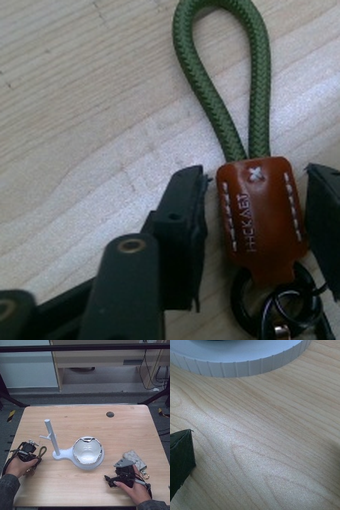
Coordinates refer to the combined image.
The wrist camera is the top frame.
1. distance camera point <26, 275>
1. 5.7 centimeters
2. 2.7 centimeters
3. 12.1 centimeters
3.
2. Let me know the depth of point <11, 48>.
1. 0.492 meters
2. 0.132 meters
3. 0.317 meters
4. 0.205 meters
2.
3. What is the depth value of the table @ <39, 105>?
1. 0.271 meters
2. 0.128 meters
2.
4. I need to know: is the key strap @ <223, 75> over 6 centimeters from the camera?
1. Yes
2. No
1.
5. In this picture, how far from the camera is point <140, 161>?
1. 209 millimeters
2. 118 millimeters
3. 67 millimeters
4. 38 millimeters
2.
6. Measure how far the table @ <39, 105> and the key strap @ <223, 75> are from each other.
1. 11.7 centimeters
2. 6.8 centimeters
2.
